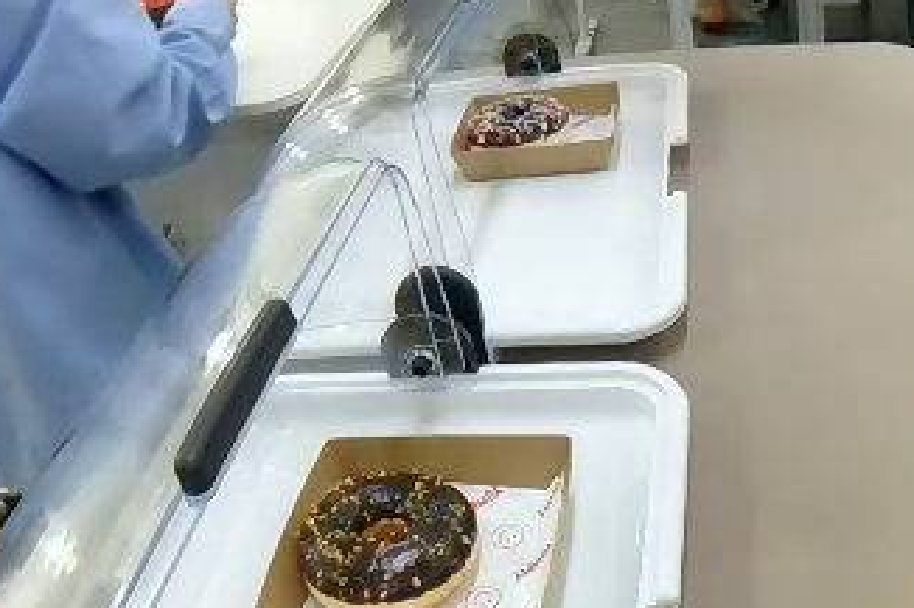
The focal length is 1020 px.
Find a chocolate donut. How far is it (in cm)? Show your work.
Location: (391, 542)
Edge pixels: (298, 546), (475, 546)
Apparent size = 475 - 298 = 177 px
Physical size ~ 9.1 cm
Distance = focal length * physical size / apparent size = 1020 * 9.1 / 177 = 52.4 cm
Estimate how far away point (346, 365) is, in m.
0.657
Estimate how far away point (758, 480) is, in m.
0.542
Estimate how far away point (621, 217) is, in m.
0.771
